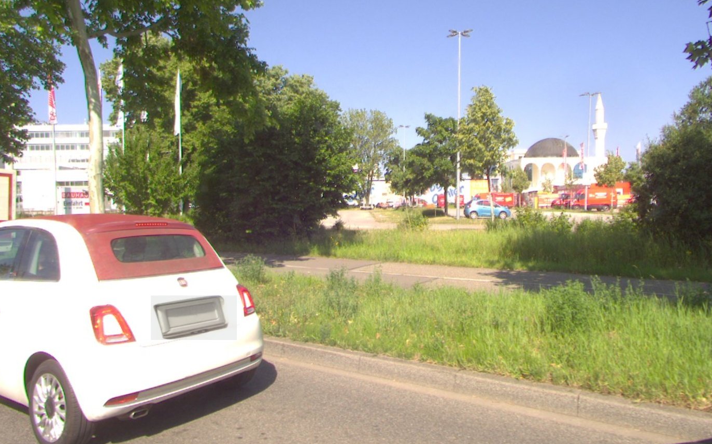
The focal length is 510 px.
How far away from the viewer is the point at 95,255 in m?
3.56

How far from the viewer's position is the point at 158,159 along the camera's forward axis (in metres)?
23.7

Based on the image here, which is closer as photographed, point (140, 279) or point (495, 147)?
point (140, 279)

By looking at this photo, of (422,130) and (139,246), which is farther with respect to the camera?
(422,130)

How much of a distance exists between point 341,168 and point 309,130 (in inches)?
67.0

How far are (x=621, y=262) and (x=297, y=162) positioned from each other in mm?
11094

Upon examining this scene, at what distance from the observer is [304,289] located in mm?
9307

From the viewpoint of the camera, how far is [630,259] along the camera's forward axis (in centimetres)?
1161

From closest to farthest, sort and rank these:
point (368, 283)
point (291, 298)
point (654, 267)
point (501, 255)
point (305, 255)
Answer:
point (291, 298) → point (368, 283) → point (654, 267) → point (501, 255) → point (305, 255)

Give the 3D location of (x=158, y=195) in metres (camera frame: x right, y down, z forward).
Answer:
(-9.09, -1.16, 23.76)

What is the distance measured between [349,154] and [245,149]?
403cm

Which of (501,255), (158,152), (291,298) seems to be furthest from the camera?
(158,152)

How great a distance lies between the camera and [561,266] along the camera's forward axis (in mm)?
11704

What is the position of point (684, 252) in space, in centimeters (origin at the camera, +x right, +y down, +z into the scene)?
(731, 65, 1109)

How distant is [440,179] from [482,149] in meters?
17.4

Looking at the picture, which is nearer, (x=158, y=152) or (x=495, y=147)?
(x=495, y=147)

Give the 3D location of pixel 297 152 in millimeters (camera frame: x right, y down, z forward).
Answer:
(-1954, -2238, 16983)

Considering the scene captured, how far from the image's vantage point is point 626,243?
466 inches

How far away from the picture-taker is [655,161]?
12383 mm

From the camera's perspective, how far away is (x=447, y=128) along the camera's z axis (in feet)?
125

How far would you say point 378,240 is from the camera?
15.7 metres

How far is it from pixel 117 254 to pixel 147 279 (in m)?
0.26

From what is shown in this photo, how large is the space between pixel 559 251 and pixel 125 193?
62.7 ft
